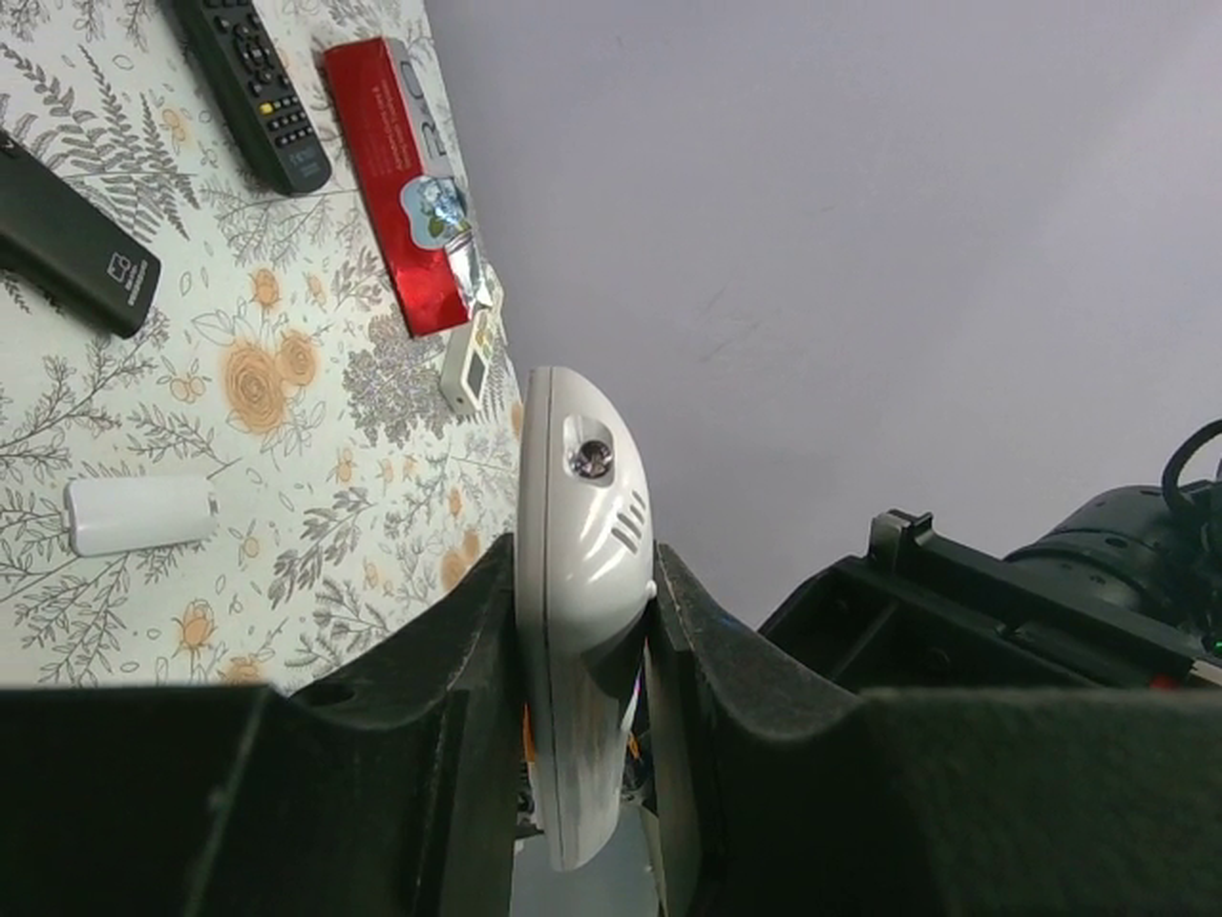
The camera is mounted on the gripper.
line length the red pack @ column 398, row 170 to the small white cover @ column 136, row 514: 11.6 inches
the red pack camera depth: 18.9 inches
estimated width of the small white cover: 1.1 inches
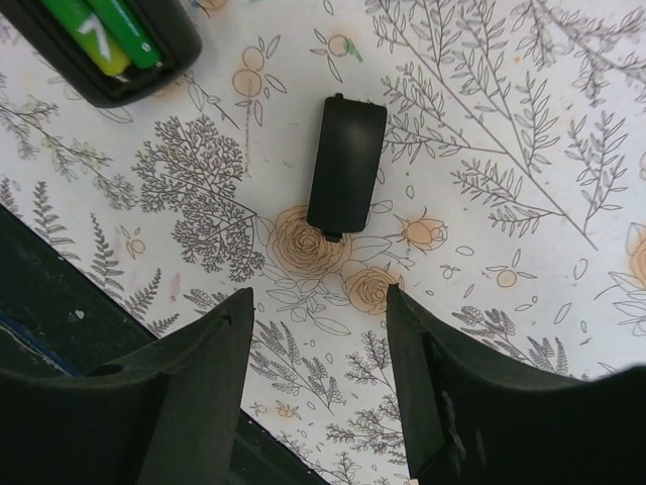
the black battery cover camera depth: 6.7 inches
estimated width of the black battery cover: 1.0 inches
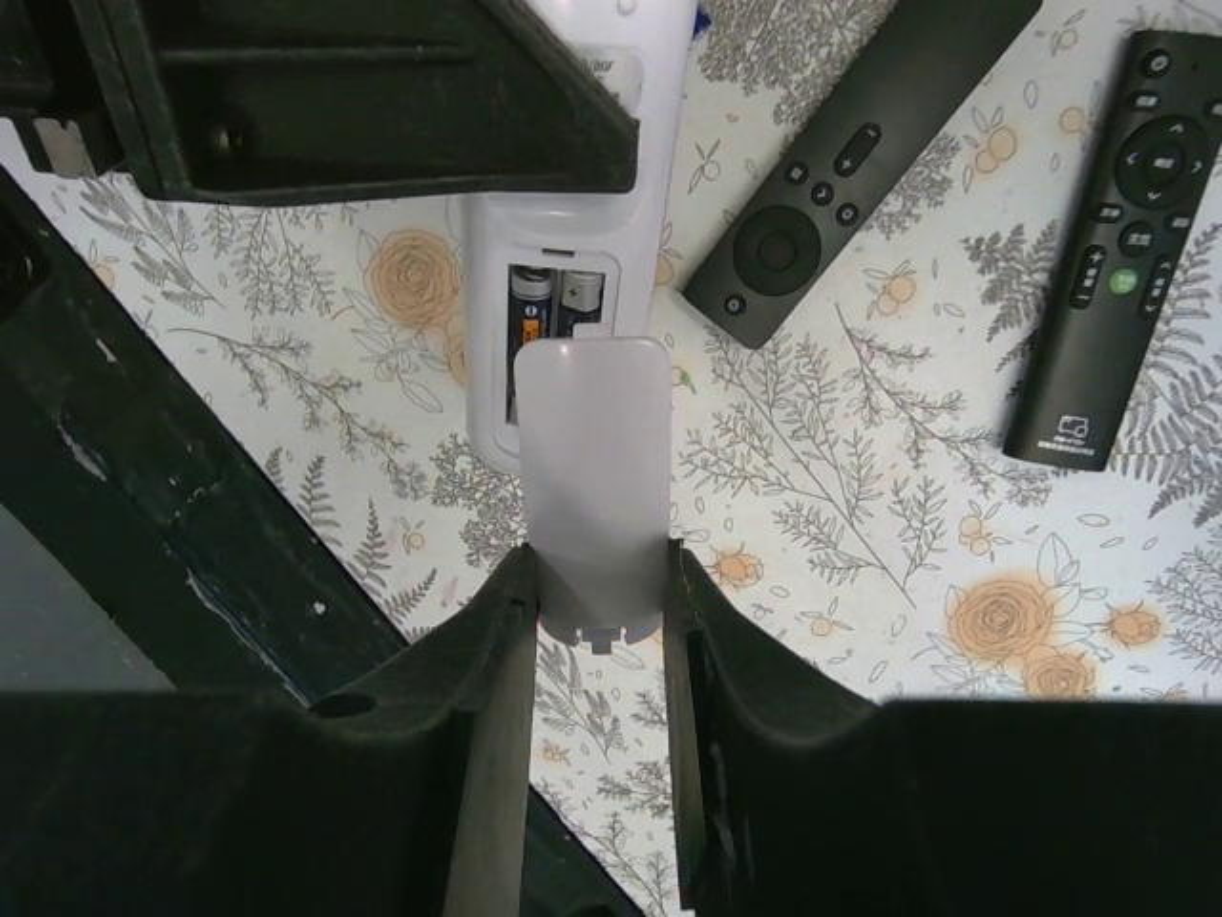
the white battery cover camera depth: 5.4 inches
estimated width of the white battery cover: 1.1 inches
